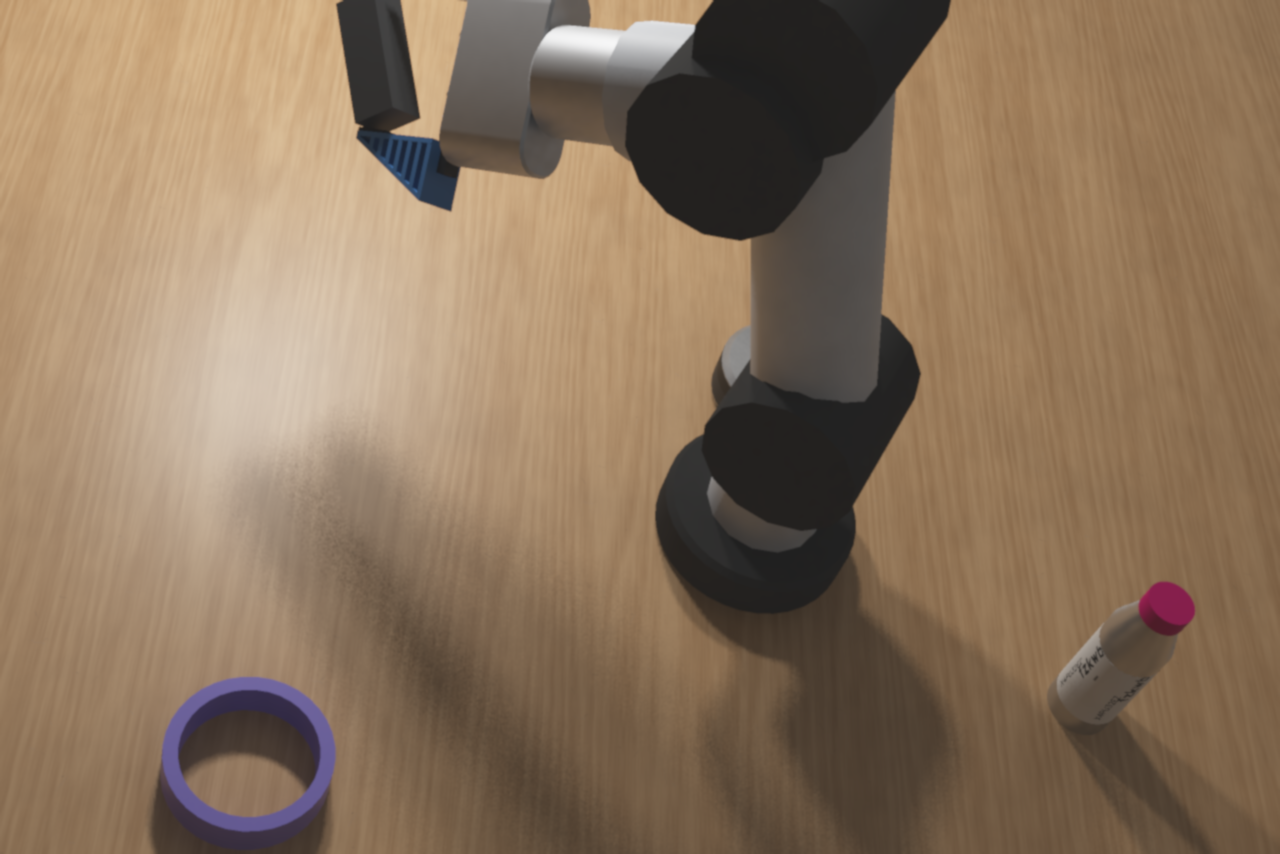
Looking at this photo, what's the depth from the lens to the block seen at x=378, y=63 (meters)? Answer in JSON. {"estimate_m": 1.0}
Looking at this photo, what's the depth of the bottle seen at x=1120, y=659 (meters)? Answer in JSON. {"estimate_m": 1.1}
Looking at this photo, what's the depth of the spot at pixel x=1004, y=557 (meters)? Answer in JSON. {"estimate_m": 1.2}
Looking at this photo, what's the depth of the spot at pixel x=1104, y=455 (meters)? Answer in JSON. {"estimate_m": 1.3}
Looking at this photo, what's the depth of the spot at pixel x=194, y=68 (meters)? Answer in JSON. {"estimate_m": 1.3}
